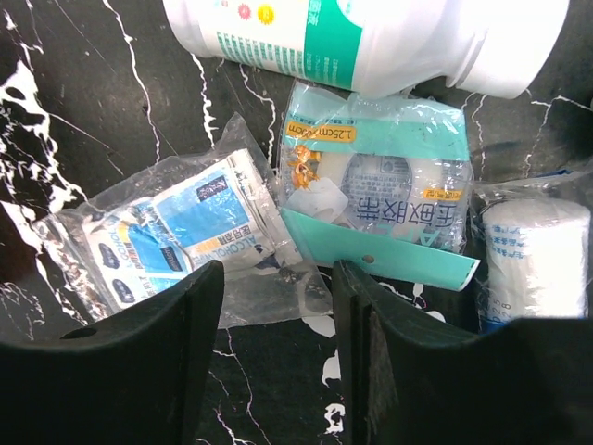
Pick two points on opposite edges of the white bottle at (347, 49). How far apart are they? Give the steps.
True span ≈ 10.0 cm
Endpoints: (186, 49), (551, 49)
Span in pixels = 551 - 186 = 365 px
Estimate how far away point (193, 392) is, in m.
0.100
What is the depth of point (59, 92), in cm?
15.8
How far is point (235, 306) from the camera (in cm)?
17.6
